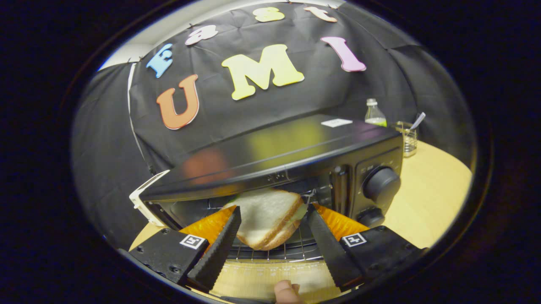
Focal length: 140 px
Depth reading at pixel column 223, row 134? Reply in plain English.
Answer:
The z-distance from the camera to pixel column 223, row 134 is 595 mm.
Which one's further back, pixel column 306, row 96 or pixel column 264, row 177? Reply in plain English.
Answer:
From the camera's viewpoint, the farther of pixel column 306, row 96 and pixel column 264, row 177 is pixel column 306, row 96.
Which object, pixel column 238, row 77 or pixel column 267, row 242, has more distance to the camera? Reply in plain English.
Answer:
Between pixel column 238, row 77 and pixel column 267, row 242, the more distant from the lens is pixel column 238, row 77.
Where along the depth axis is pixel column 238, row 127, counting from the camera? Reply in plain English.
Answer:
Pixel column 238, row 127 lies at roughly 586 mm from the camera.
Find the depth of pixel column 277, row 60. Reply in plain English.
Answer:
The camera is separated from pixel column 277, row 60 by 506 mm.
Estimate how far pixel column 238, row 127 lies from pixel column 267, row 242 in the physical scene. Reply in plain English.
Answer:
The distance of pixel column 267, row 242 from pixel column 238, row 127 is about 546 mm.
